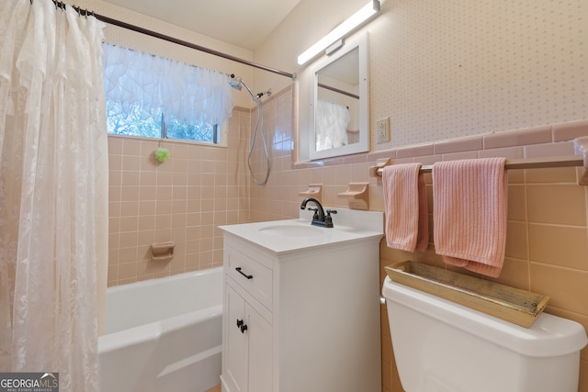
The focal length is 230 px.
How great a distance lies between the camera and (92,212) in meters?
1.02

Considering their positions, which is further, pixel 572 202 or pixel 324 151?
pixel 324 151

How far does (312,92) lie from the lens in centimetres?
150

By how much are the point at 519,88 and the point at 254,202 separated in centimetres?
188

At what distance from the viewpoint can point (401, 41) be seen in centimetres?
101

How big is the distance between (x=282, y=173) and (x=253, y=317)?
3.68 feet

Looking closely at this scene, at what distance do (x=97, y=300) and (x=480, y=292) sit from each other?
157cm

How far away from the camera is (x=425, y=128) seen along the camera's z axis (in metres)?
0.93

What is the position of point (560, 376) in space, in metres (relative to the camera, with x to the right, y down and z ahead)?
(0.60, 0.41, 0.52)

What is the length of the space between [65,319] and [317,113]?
1593mm

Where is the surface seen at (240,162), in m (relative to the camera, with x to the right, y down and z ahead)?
(-0.53, -0.34, 2.27)

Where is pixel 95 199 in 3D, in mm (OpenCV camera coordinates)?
(-906, 17, 1048)

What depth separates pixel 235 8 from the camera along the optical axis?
1755 mm

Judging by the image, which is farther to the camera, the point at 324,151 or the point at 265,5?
the point at 265,5

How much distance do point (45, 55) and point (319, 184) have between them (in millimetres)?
1380

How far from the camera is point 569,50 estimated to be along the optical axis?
62 centimetres

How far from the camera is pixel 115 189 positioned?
68.2 inches

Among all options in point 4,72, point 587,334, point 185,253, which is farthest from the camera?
point 185,253

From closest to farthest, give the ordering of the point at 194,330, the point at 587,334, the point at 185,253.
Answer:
the point at 587,334 < the point at 194,330 < the point at 185,253

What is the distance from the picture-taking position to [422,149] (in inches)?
36.2

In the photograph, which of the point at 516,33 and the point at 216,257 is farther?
the point at 216,257

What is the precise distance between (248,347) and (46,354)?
0.80m

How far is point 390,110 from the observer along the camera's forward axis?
1056mm
